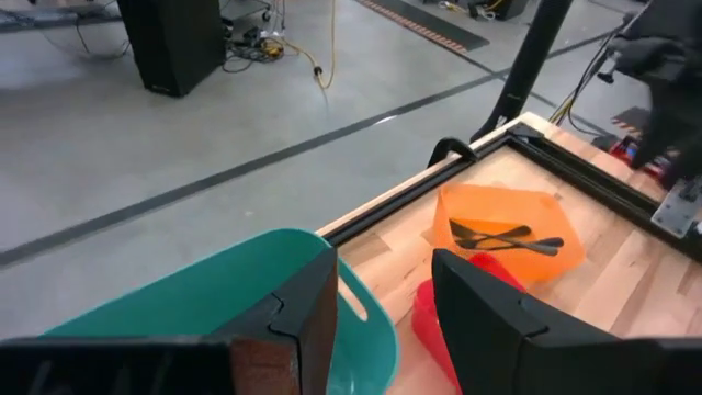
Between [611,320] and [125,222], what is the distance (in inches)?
67.51

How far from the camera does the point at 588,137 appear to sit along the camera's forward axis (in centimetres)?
249.1

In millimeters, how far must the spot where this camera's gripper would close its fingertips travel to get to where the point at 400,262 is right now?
406

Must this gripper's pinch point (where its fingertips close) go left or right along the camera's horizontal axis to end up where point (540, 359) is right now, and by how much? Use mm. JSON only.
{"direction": "right", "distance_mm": 19}

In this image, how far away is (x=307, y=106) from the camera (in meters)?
2.359

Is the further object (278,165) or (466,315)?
(278,165)

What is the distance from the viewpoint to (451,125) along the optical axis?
240.2 centimetres

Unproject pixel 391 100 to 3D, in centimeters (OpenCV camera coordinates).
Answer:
(26.4, -72.1, 254.8)

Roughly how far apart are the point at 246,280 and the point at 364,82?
252.3cm

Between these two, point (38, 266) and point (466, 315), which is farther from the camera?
point (38, 266)

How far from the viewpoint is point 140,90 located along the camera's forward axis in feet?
7.412

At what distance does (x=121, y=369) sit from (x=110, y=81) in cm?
285.0

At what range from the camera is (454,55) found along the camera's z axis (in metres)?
3.256

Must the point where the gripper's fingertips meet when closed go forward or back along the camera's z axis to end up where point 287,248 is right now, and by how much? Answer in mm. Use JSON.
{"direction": "forward", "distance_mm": 268}

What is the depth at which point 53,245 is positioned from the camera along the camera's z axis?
141.4 centimetres

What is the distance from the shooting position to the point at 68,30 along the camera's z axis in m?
2.623

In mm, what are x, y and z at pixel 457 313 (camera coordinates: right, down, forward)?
(25, 27, 85)

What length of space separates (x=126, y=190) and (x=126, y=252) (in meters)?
0.384

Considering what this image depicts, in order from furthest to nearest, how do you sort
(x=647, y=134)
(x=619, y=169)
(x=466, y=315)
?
1. (x=619, y=169)
2. (x=647, y=134)
3. (x=466, y=315)

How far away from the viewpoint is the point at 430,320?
0.393m

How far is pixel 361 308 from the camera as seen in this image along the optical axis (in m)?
0.377

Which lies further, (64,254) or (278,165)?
(278,165)

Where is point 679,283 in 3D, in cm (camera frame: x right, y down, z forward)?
(50.0, 12.7, 54.1)

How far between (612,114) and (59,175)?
12.043 ft

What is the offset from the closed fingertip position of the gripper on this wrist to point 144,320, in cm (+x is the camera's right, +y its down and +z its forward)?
(-20.4, 9.2, 21.7)

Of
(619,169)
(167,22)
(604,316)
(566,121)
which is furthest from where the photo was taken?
(566,121)

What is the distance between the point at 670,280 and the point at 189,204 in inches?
66.08
